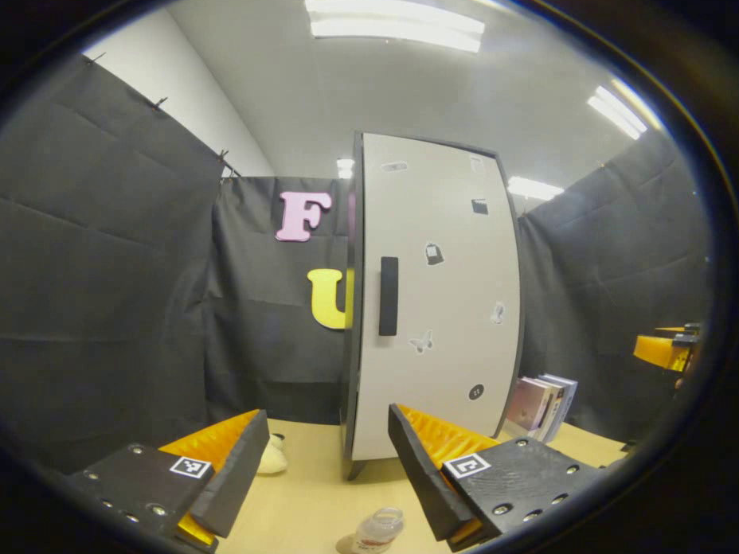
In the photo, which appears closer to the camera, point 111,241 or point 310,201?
point 111,241

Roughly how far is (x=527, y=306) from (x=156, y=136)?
7.345 ft

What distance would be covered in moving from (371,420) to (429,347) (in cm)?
23.5

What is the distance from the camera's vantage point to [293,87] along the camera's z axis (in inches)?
77.46

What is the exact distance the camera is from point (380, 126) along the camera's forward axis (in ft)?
8.802

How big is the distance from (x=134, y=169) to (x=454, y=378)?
144.5cm

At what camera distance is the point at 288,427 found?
31.90 inches

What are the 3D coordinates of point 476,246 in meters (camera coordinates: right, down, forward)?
(0.278, -0.087, 0.610)

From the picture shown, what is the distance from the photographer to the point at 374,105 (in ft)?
7.549

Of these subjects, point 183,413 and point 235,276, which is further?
point 235,276

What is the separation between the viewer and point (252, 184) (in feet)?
4.816

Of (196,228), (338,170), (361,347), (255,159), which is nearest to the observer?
(361,347)

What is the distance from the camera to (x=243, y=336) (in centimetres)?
108.8

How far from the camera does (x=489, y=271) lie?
0.604 metres

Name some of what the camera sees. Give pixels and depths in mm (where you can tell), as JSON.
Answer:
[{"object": "round coaster", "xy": [345, 544]}, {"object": "cabinet door", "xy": [438, 298], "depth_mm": 571}, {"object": "dark bar handle", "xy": [388, 295], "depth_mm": 530}, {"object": "clear plastic bottle", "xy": [378, 529]}]

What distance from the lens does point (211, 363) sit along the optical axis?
3.403 feet

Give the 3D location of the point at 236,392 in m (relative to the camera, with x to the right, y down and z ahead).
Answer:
(-0.649, 0.673, 1.036)

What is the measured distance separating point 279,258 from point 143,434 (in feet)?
4.026
